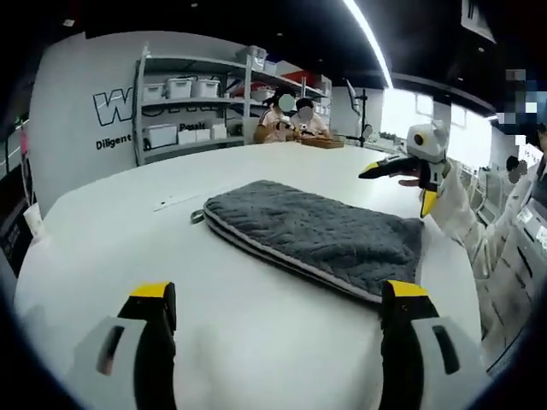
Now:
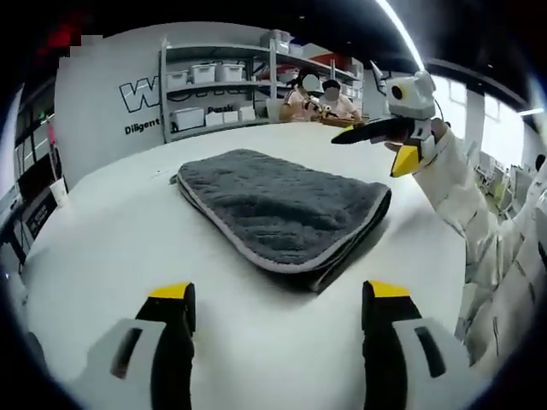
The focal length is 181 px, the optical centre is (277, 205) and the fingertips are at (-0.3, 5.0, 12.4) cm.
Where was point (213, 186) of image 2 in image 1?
[280, 235]
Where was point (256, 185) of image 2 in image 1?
[326, 230]
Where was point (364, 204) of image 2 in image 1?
[415, 238]
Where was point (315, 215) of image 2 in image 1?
[395, 254]
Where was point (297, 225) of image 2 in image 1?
[387, 265]
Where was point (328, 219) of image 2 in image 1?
[402, 255]
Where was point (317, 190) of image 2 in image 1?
[376, 229]
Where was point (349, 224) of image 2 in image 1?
[412, 256]
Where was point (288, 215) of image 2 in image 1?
[378, 259]
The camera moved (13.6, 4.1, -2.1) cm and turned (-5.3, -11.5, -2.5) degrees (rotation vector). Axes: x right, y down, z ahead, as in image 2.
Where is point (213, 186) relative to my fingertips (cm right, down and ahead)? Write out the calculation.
In image 1: (280, 235)
Lens distortion: small
With the camera's turn undone = (280, 235) rotated by (5.3, 11.5, 2.5) degrees = (316, 219)
Shift in x = 316 - 213 = 103 px
Pixels from centre = 316 - 277 = 39 px
Depth = (focal length * move right - pixels from centre * move ahead) / shift = (181 * 13.6 - 39 * (-2.1)) / 103 = (2461.6 - (-81.9)) / 103 = 2543.5 / 103 = 24.7 cm
Right of the camera ~ -9.1 cm
Down from the camera ~ -2.7 cm
From the fingertips = (right, down, depth) - fingertips = (-9.1, -2.7, 24.7) - (-0.3, 5.0, 12.4) = (-8.8, -7.7, 12.3) cm
Would closing now pinch that exact spot? no
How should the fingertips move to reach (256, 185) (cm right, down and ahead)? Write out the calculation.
In image 1: (326, 230)
Lens distortion: small
With the camera's turn undone = (326, 230) rotated by (5.3, 11.5, 2.5) degrees = (366, 217)
Shift in x = 366 - 256 = 110 px
Pixels from centre = 366 - 277 = 89 px
Depth = (focal length * move right - pixels from centre * move ahead) / shift = (181 * 13.6 - 89 * (-2.1)) / 110 = (2461.6 - (-186.9)) / 110 = 2648.5 / 110 = 24.1 cm
Right of the camera = (x - centre x) * depth / focal length = (256 - 277) * 24.1 / 181 = -2.8 cm
Down from the camera = (y - centre y) * depth / focal length = (185 - 205) * 24.1 / 181 = -2.7 cm
From the fingertips = (right, down, depth) - fingertips = (-2.8, -2.7, 24.1) - (-0.3, 5.0, 12.4) = (-2.5, -7.7, 11.7) cm
Would closing now pinch that exact spot? no
